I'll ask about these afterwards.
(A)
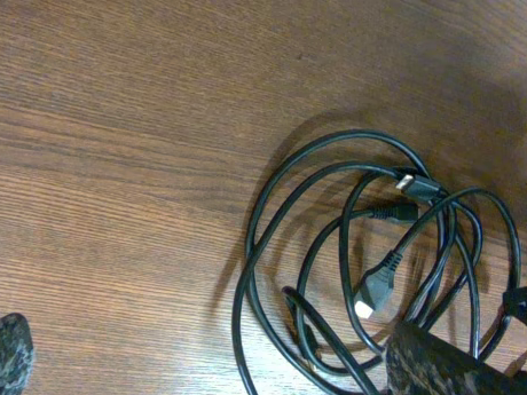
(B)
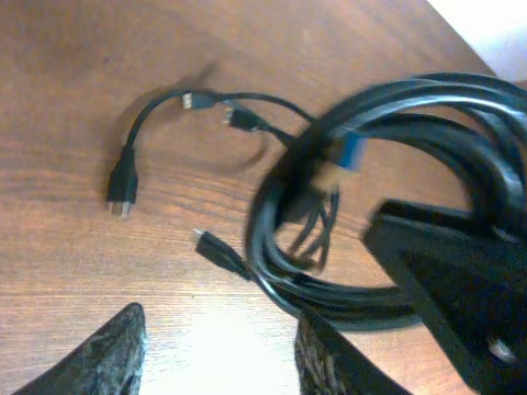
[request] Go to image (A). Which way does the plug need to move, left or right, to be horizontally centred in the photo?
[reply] Left.
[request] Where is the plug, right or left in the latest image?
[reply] Left.
